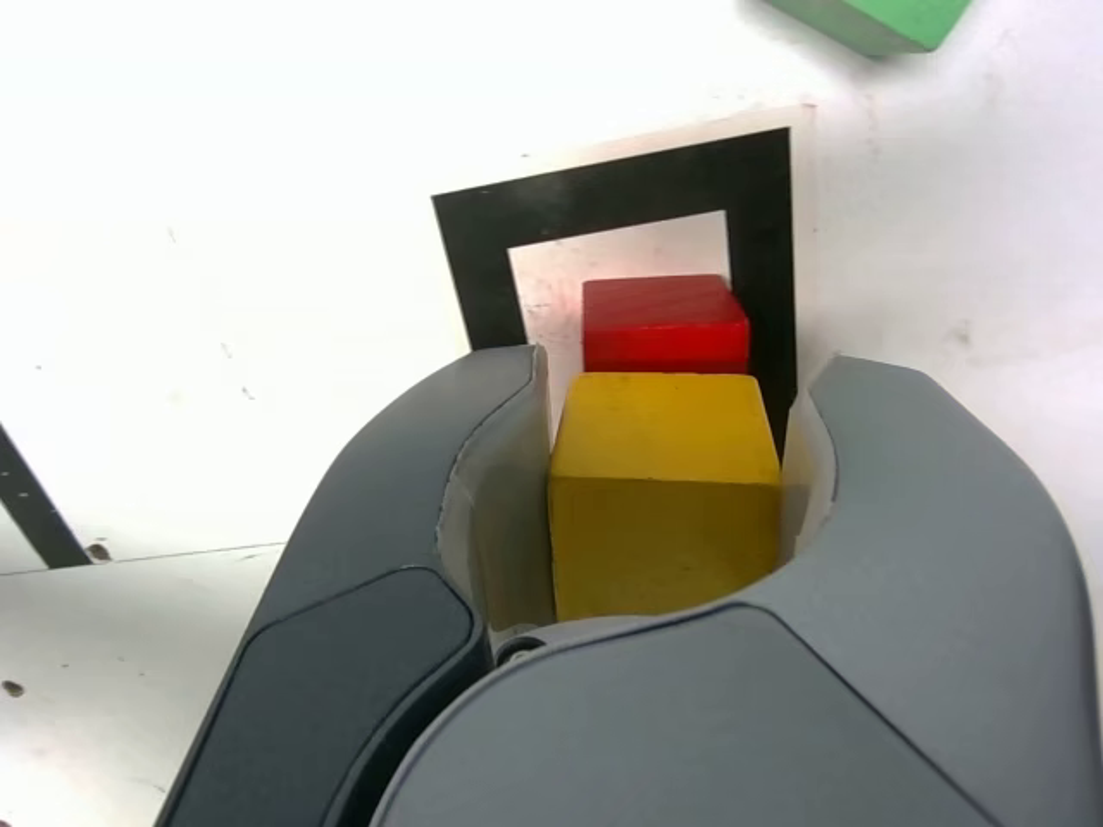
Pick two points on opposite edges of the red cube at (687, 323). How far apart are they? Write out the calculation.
Physical span ≈ 4.0 cm
Edges: (581, 323), (748, 323)
Span in pixels = 748 - 581 = 167 px
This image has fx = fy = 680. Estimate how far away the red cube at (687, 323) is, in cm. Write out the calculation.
Depth = focal length · physical span / span in pixels = 680 · 4.0 / 167 = 16.3 cm
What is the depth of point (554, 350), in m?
0.207
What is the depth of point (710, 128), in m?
0.175
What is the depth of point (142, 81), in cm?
17.8
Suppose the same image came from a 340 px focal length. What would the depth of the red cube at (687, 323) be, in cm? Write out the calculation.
Depth = focal length · physical span / span in pixels = 340 · 4.0 / 167 = 8.1 cm
